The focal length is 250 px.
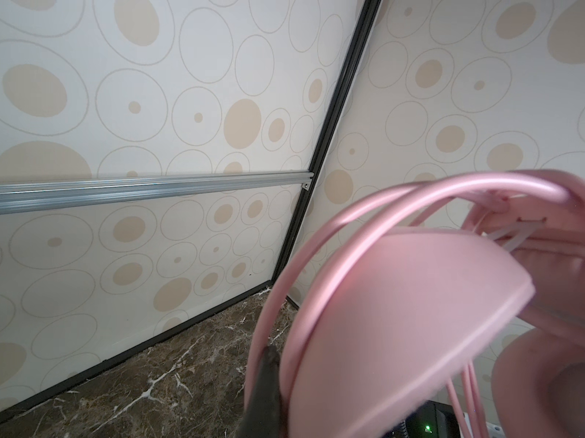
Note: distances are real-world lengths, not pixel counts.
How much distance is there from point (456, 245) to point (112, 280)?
62.3 centimetres

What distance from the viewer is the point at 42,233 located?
379 mm

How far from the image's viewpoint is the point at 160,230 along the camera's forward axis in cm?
53.4

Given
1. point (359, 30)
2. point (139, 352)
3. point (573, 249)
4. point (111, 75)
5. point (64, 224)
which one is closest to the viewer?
point (573, 249)

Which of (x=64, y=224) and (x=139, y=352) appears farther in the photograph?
(x=139, y=352)

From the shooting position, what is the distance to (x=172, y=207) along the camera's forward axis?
530 mm

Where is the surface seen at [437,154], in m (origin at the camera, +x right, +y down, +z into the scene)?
(0.357, -0.148, 0.619)

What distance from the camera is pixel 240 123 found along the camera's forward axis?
547 millimetres

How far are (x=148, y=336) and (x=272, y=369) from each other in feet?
2.401

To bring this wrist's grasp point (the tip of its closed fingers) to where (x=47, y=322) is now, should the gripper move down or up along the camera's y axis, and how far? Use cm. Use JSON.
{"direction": "down", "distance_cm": 13.3}

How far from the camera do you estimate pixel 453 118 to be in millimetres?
588

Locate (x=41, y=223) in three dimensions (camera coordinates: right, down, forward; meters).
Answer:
(-0.395, 0.007, 0.371)

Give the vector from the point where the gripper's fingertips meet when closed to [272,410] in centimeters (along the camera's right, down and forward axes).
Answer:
(-0.1, -0.3, -2.8)

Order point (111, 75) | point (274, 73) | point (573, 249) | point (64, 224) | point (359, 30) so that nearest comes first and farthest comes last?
point (573, 249), point (111, 75), point (64, 224), point (274, 73), point (359, 30)

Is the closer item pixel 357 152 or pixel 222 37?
pixel 222 37

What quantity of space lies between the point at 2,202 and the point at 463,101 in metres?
0.842

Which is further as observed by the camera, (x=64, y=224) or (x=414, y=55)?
(x=414, y=55)

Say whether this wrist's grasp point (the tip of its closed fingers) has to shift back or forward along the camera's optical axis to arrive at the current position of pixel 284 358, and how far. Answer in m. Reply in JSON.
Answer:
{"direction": "back", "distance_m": 0.024}

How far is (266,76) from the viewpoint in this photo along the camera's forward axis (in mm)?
540

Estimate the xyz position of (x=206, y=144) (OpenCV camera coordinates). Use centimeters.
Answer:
(-18.3, -14.7, 51.2)

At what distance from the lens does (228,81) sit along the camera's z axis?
481 millimetres

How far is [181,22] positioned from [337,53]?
1.427ft

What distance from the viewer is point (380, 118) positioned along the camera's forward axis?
69.4 cm

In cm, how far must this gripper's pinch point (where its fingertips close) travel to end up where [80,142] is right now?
43.9

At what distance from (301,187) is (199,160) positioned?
40.8 cm

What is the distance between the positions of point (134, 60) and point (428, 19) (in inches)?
25.41

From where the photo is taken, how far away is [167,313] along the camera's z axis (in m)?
0.677
